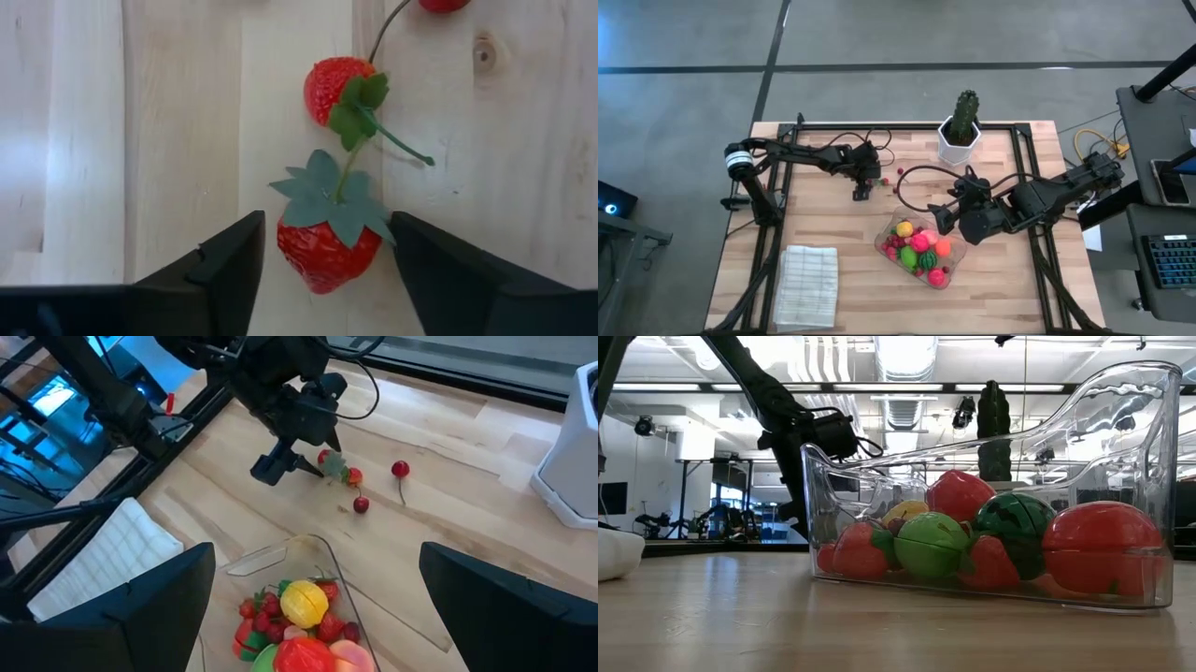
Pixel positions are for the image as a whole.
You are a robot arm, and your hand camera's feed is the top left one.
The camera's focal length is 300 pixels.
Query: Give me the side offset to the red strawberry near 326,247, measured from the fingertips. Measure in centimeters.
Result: 0.3 cm to the left
